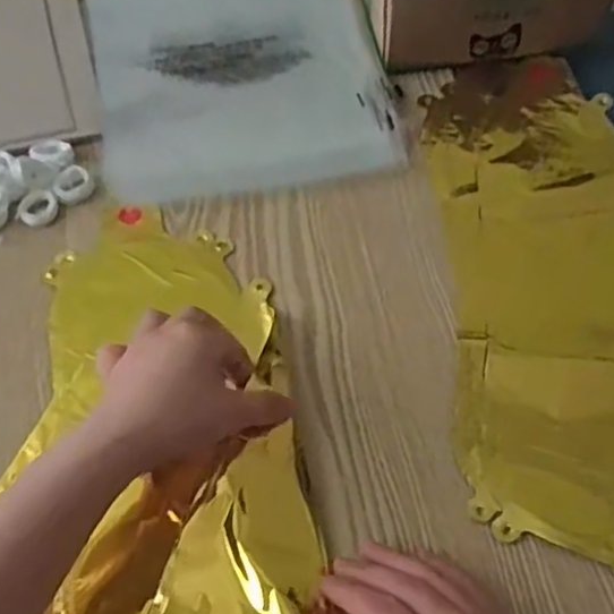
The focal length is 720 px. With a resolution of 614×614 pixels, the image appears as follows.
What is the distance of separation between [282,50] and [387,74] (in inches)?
3.35

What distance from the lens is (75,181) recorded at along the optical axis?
0.533 m

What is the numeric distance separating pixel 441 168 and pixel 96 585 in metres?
0.363

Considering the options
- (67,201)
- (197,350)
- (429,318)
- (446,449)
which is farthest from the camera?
(67,201)

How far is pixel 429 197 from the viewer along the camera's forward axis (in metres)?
0.524

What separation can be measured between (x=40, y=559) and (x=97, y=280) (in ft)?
0.726

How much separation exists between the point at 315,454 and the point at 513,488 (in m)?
0.118

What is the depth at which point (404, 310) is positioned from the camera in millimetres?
472

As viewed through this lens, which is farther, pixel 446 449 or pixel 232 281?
pixel 232 281

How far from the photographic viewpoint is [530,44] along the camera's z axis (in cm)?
58.4

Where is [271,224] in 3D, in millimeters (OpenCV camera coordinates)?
(-23, -54, 517)

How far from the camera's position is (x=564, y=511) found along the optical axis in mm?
388

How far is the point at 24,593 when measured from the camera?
306mm

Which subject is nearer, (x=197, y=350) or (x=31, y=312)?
(x=197, y=350)

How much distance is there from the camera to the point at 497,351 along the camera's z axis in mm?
444

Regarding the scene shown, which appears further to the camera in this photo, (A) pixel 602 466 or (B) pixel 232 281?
(B) pixel 232 281

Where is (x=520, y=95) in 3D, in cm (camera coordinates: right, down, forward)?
(17.0, -16.4, 58.3)

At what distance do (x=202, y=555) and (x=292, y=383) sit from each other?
120 mm

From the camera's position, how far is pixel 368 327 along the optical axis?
467 mm

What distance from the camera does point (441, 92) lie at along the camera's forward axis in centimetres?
58.9

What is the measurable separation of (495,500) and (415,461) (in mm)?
52

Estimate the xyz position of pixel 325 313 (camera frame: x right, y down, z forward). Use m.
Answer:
(0.013, 0.006, 0.474)

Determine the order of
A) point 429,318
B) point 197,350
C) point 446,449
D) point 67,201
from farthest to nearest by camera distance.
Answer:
point 67,201 > point 429,318 > point 446,449 > point 197,350
